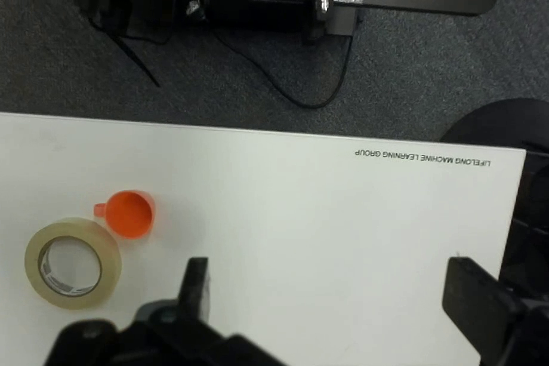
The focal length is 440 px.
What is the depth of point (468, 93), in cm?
122.1
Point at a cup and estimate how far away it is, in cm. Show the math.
Location: (129, 215)
Opposite edges: (93, 214), (154, 214)
Size in the image = 154 - 93 = 61 px
Physical size ≈ 7.7 cm
Depth = focal length · physical size / size in the image = 440 · 7.7 / 61 = 55.5 cm
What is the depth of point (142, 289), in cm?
57.2
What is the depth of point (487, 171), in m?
0.519
